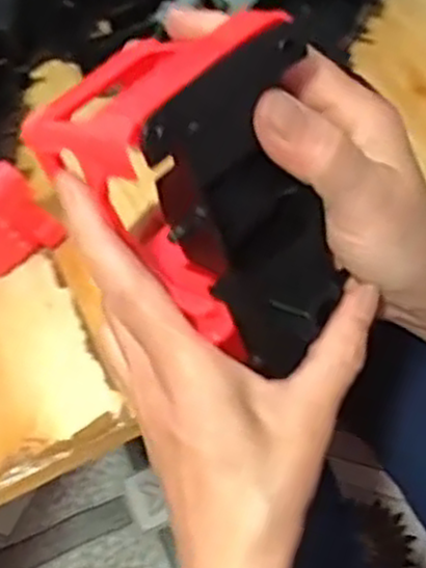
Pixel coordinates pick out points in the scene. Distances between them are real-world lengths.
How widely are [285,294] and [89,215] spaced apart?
0.249 feet

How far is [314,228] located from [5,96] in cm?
40.0

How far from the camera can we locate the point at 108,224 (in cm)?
26.9

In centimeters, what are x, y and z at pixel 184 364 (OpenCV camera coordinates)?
(-1.0, 2.9, 27.3)

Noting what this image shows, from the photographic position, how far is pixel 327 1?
63.6 centimetres

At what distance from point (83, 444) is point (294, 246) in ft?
0.817

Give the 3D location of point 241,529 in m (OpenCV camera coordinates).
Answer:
(0.010, 0.088, 0.271)

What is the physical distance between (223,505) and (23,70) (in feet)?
1.536

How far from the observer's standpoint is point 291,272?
0.291 meters

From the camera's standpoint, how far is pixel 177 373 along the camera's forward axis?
272 mm

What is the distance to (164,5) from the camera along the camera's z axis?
60.1 cm

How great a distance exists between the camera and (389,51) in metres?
0.643

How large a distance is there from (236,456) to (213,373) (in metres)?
0.031

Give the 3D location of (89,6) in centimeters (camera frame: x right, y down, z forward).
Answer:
(-9.4, -21.5, 64.3)

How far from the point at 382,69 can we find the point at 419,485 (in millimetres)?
331

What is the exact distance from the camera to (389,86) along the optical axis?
0.627m

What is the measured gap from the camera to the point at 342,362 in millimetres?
286

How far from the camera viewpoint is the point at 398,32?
66.0cm
